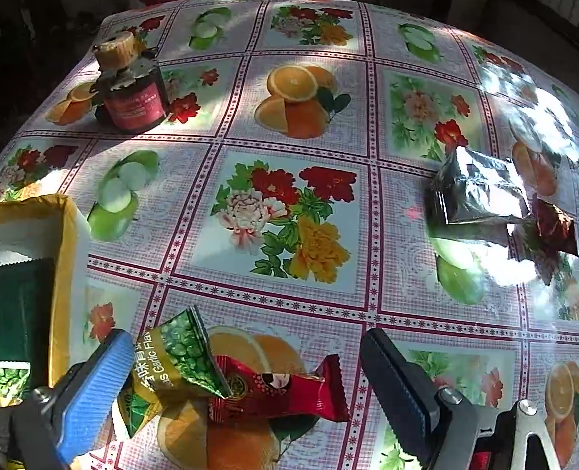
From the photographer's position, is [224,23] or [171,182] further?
[224,23]

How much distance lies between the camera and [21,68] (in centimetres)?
84.9

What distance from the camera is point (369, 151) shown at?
0.745 ft

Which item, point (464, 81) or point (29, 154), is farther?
point (464, 81)

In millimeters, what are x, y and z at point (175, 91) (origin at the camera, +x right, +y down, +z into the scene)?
(-107, -142, 261)

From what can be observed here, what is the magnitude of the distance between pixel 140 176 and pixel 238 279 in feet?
0.37

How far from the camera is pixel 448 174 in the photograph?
20.0 centimetres

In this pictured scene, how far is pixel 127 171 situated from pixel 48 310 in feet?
0.39

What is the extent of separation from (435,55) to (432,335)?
279mm

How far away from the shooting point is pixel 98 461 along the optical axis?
10.6cm

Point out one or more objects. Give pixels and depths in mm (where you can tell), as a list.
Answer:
- red candy packet (279, 392): 124 mm
- silver packet (478, 193): 188 mm
- dark red wrapper (553, 230)
- green garlic-pea packet (174, 365): 120 mm
- cork lid (116, 53): 166 mm

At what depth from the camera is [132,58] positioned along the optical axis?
7.10 inches

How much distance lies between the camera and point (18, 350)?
0.11m

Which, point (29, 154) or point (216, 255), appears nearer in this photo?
point (216, 255)

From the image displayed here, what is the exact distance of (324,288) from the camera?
0.17 meters

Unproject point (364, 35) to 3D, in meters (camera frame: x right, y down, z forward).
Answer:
(0.087, -0.210, 0.267)

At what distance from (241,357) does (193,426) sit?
4.5 cm

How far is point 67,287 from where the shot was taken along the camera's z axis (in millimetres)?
130
